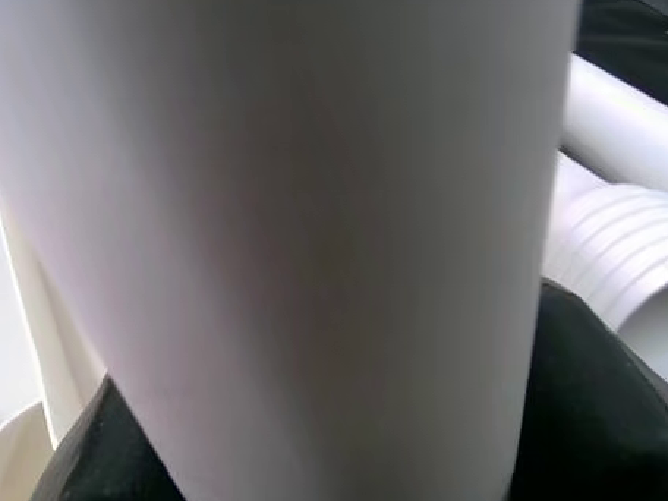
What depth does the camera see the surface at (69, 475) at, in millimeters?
About 59 mm from the camera.
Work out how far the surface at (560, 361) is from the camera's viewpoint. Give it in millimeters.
Roughly 65 mm from the viewpoint.
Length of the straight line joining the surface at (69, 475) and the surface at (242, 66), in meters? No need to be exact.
0.05 m or so.
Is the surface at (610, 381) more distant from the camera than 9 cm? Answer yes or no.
no
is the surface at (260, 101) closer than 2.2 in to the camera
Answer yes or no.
yes
